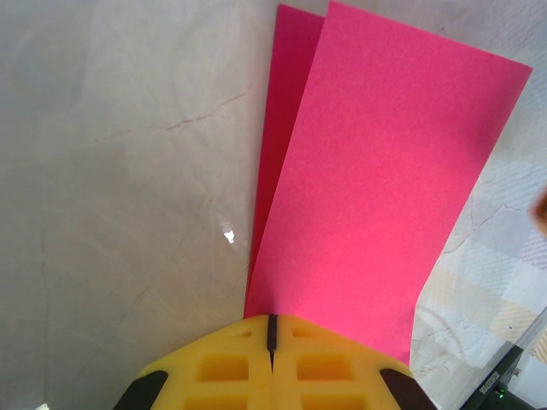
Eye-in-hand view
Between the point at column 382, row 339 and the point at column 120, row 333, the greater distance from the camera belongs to the point at column 382, row 339.
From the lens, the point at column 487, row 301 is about 25.2 cm away.
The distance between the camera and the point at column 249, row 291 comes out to 8.4 cm.
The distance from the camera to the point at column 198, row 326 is 7.8 cm.
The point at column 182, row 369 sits 6.4 cm from the camera.
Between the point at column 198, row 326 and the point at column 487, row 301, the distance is 25.6 cm.
